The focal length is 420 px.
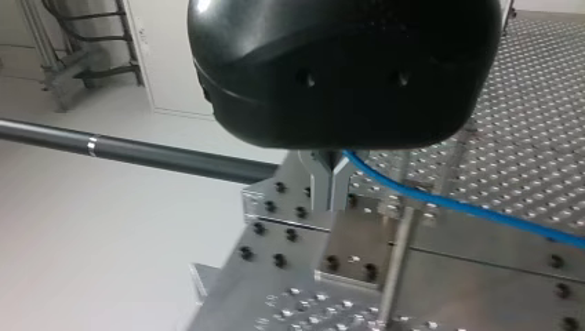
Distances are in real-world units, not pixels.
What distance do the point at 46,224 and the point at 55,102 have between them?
76.8cm

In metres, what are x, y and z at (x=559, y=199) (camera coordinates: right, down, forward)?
(0.249, 0.020, 0.400)

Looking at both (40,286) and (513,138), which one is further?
(40,286)

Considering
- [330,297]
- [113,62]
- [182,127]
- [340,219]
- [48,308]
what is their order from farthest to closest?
[113,62]
[182,127]
[48,308]
[340,219]
[330,297]

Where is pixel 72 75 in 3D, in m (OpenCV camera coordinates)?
(-1.027, -0.473, 1.924)

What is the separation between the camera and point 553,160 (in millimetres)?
446

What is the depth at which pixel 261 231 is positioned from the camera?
1.206 feet

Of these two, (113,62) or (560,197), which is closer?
(560,197)

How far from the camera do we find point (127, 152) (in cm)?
52.5

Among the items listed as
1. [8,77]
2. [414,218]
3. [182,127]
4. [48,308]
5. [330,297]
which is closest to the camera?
[414,218]

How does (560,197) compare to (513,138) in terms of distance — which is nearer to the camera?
(560,197)

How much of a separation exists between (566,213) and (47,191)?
165.2 cm

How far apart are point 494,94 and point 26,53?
2.381m

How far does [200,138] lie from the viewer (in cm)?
174.7

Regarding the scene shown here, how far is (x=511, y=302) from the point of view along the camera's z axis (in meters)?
0.307

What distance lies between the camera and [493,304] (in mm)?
307

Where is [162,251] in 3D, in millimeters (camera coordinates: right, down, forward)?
(-422, 229, 1313)

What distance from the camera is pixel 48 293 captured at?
47.22 inches

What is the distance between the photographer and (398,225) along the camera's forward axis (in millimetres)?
369

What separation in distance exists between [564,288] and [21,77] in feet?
8.660

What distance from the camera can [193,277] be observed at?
0.363 m

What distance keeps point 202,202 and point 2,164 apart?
881 millimetres

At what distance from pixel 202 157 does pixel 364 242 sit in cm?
24.5
